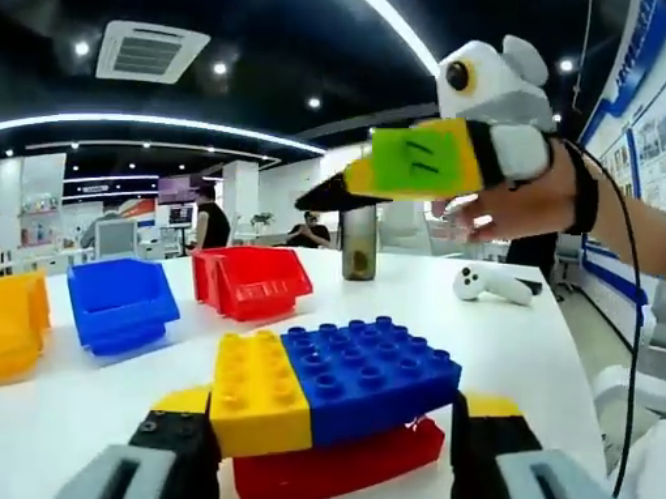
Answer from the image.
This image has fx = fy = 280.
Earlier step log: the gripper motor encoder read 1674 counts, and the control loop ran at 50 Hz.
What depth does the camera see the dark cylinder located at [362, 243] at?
553mm

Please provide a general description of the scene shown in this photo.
The photo shows a white table in a bright, open office, with coloured plastic bins and studded toy blocks positioned near the jaws of a gripper. A person's arm extends from the right beside a second gripper device with yellow and black parts. Other people and office furniture are visible in the background beneath a dark ceiling with strip lights.

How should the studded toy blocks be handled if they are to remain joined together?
Grip firmly by the sides, without twisting.

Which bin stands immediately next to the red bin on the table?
The blue bin.

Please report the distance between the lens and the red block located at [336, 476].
87mm

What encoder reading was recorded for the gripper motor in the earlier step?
The recorded gripper motor encoder reading was 1674 counts.

